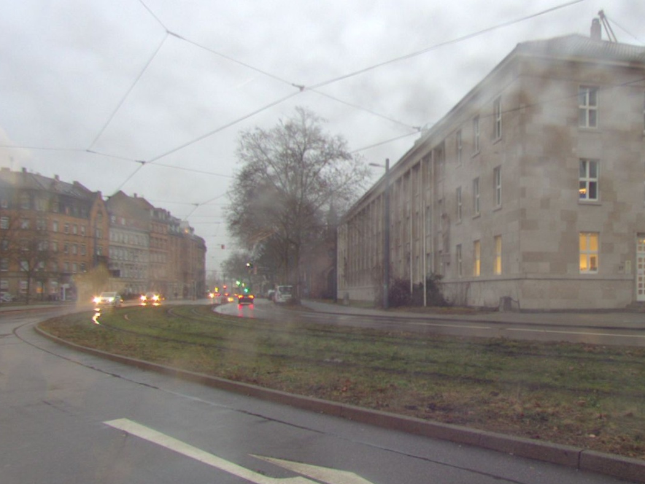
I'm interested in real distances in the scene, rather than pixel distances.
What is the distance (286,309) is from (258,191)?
10619 millimetres

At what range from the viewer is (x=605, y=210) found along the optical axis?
28577 mm

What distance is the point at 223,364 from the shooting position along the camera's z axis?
38.2 feet

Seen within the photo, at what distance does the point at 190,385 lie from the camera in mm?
9915

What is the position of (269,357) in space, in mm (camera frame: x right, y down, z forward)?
(-1071, 2319, 12858)

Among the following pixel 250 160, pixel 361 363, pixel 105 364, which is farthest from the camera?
pixel 250 160

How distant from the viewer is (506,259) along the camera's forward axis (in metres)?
29.7

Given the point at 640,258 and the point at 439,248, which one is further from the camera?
the point at 439,248

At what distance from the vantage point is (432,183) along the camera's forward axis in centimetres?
4388

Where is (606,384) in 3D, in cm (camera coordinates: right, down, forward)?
(401, 195, 814)

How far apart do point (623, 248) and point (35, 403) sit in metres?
27.4

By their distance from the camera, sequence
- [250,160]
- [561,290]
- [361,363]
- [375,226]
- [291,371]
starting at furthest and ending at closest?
[375,226]
[250,160]
[561,290]
[361,363]
[291,371]

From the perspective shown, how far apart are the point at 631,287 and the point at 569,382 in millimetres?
23047

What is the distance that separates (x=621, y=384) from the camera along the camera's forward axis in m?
7.93

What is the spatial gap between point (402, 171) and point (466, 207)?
58.6 ft

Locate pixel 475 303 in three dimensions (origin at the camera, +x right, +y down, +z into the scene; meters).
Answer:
(8.74, 3.36, 34.08)

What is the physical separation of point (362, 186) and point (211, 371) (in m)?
47.8

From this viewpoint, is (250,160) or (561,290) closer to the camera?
(561,290)

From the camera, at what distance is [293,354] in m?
13.9

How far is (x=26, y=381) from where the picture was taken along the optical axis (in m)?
10.9

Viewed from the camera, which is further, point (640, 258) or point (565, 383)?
point (640, 258)

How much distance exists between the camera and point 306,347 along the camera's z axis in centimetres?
1513

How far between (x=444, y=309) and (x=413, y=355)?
20795 mm
